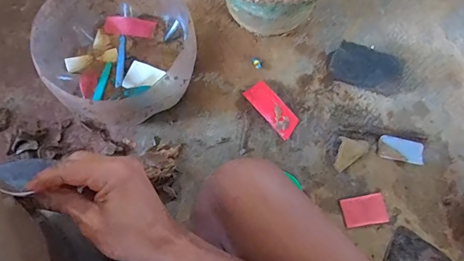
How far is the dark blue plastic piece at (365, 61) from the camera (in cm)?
64.8
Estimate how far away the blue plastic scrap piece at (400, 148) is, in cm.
62.5
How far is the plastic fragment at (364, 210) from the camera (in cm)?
58.9
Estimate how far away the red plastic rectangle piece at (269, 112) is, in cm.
64.2
